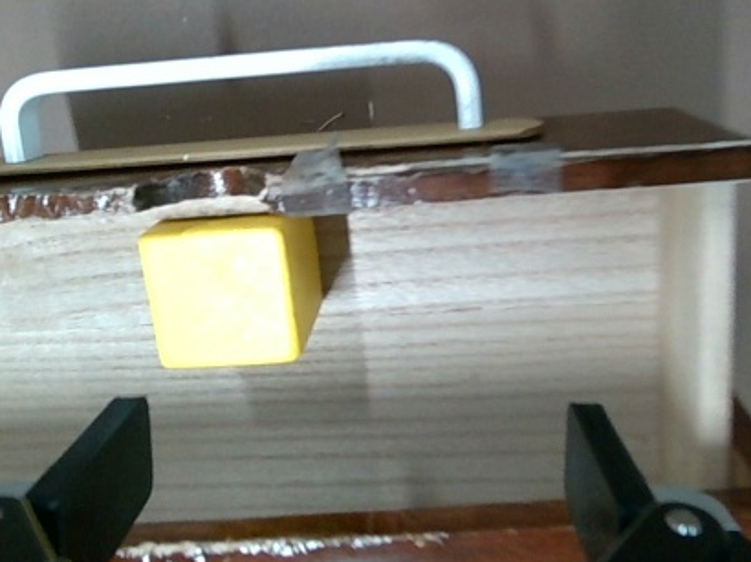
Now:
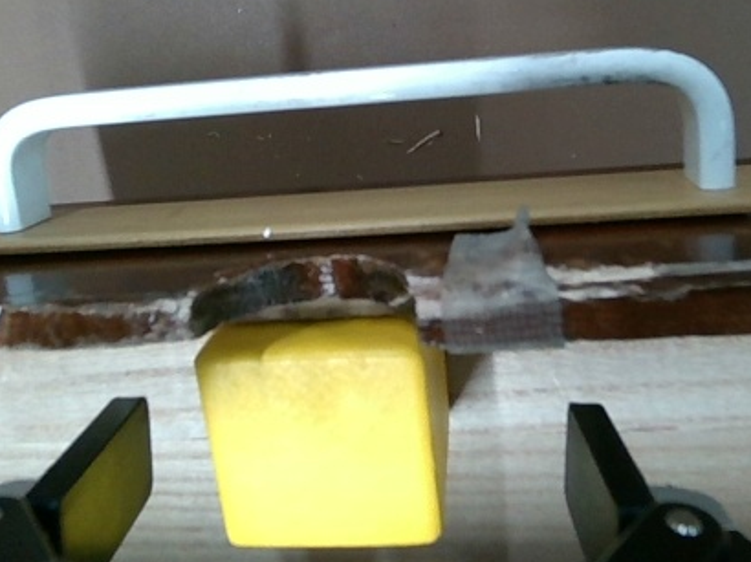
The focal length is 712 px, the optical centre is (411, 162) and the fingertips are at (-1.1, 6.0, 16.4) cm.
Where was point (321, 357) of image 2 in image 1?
[220, 235]
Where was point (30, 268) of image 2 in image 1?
[30, 183]
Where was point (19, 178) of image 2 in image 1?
[23, 127]
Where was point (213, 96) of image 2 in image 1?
[154, 72]
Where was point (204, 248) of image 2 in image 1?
[146, 168]
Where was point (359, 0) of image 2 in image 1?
[277, 12]
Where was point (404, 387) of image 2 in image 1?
[272, 253]
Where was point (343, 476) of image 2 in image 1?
[235, 316]
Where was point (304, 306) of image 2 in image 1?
[210, 204]
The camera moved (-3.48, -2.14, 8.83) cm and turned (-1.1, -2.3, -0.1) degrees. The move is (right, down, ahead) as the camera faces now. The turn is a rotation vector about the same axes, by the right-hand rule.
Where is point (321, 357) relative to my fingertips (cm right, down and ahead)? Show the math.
Same point in image 1: (220, 235)
Lens distortion: small
Corrected for the turn = (220, 235) rotated by (1.1, 2.3, 0.1) degrees = (251, 220)
Shift in y = 220 - 357 = -137 px
Pixels from centre = 220 - 162 = 58 px
Depth = (focal length * move down - pixels from centre * move ahead) / shift = (712 * (-2.14) - 58 * 8.83) / (-137) = (-1523.68 - 512.14) / (-137) = -2035.82 / (-137) = 14.9 cm
Right of the camera = (x - centre x) * depth / focal length = (321 - 411) * 14.9 / 712 = -1.9 cm
Down from the camera = (y - centre y) * depth / focal length = (357 - 162) * 14.9 / 712 = 4.1 cm
From the fingertips = (right, down, depth) - fingertips = (-1.9, 4.1, 14.9) - (-1.1, 6.0, 16.4) = (-0.8, -1.9, -1.5) cm
Between the fingers? no
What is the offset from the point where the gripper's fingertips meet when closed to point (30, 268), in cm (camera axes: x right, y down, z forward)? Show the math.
Same point in image 1: (30, 183)
Lens distortion: small
Corrected for the turn = (30, 183) rotated by (1.1, 2.3, 0.1) degrees = (66, 168)
Shift in y = 168 - 268 = -100 px
Pixels from centre = 168 - 162 = 6 px
Depth = (focal length * move down - pixels from centre * move ahead) / shift = (712 * (-2.14) - 6 * 8.83) / (-100) = (-1523.68 - 52.98) / (-100) = -1576.66 / (-100) = 15.8 cm
Right of the camera = (x - centre x) * depth / focal length = (30 - 411) * 15.8 / 712 = -8.5 cm
Down from the camera = (y - centre y) * depth / focal length = (268 - 162) * 15.8 / 712 = 2.4 cm
From the fingertips = (right, down, depth) - fingertips = (-8.5, 2.4, 15.8) - (-1.1, 6.0, 16.4) = (-7.4, -3.6, -0.6) cm
Between the fingers? no
